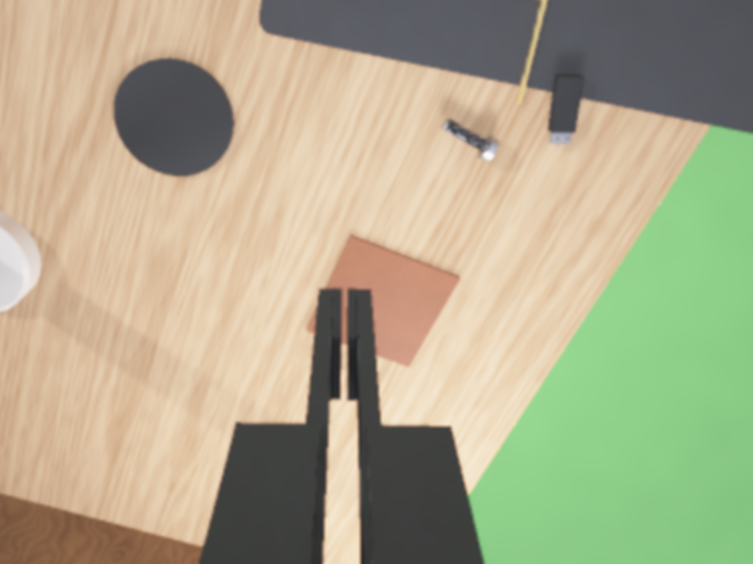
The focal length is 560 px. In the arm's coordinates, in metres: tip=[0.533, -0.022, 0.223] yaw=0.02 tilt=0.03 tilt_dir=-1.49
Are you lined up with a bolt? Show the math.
Bolt: at (472, 139)
Going straight down, the gripper lands at: (346, 90)
Error right in the image ≈ 0.091 m
Error up in the image ≈ -0.031 m
Image right, in the arm's axes = (cos(yaw), sin(yaw)) = (cos(0.02), sin(0.02)) = (1.000, 0.020)
Image up, in the arm's axes = (-sin(yaw), cos(yaw)) = (-0.020, 1.000)
Move = error right × image right + error up × image up = 0.091 × (1.000, 0.020) + (-0.031) × (-0.020, 1.000) = (0.092, -0.029) m
Goal = tip + move = (0.533, -0.022) + (0.092, -0.029) = (0.625, -0.051) m
Length of the move = √(0.092² + (-0.029)²) = 0.096 m
Lined up (within 0.02 m)? 0.096 ≥ 0.02, so no
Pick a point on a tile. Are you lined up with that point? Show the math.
Tile: at (396, 296)
Going straight down, the gripper lands at: (346, 90)
Error right in the image ≈ 0.045 m
Error up in the image ≈ -0.169 m
Image right, in the arm's axes = (cos(yaw), sin(yaw)) = (cos(0.02), sin(0.02)) = (1.000, 0.020)
Image up, in the arm's axes = (-sin(yaw), cos(yaw)) = (-0.020, 1.000)
Move = error right × image right + error up × image up = 0.045 × (1.000, 0.020) + (-0.169) × (-0.020, 1.000) = (0.048, -0.168) m
Goal = tip + move = (0.533, -0.022) + (0.048, -0.168) = (0.581, -0.190) m
Length of the move = √(0.048² + (-0.168)²) = 0.175 m
Lined up (within 0.02 m)? 0.175 ≥ 0.02, so no
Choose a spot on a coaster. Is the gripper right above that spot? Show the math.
Coaster: at (173, 117)
Going straight down, the gripper lands at: (346, 90)
Error right in the image ≈ -0.125 m
Error up in the image ≈ -0.019 m
Image right, in the arm's axes = (cos(yaw), sin(yaw)) = (cos(0.02), sin(0.02)) = (1.000, 0.020)
Image up, in the arm's axes = (-sin(yaw), cos(yaw)) = (-0.020, 1.000)
Move = error right × image right + error up × image up = -0.125 × (1.000, 0.020) + (-0.019) × (-0.020, 1.000) = (-0.125, -0.021) m
Goal = tip + move = (0.533, -0.022) + (-0.125, -0.021) = (0.408, -0.043) m
Length of the move = √((-0.125)² + (-0.021)²) = 0.127 m
Lined up (within 0.02 m)? 0.127 ≥ 0.02, so no
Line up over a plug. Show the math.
Plug: at (565, 107)
Going straight down, the gripper lands at: (346, 90)
Error right in the image ≈ 0.155 m
Error up in the image ≈ -0.007 m
Image right, in the arm's axes = (cos(yaw), sin(yaw)) = (cos(0.02), sin(0.02)) = (1.000, 0.020)
Image up, in the arm's axes = (-sin(yaw), cos(yaw)) = (-0.020, 1.000)
Move = error right × image right + error up × image up = 0.155 × (1.000, 0.020) + (-0.007) × (-0.020, 1.000) = (0.155, -0.004) m
Goal = tip + move = (0.533, -0.022) + (0.155, -0.004) = (0.688, -0.026) m
Length of the move = √(0.155² + (-0.004)²) = 0.155 m
Lined up before moving (within 0.02 m)? 0.155 ≥ 0.02, so no
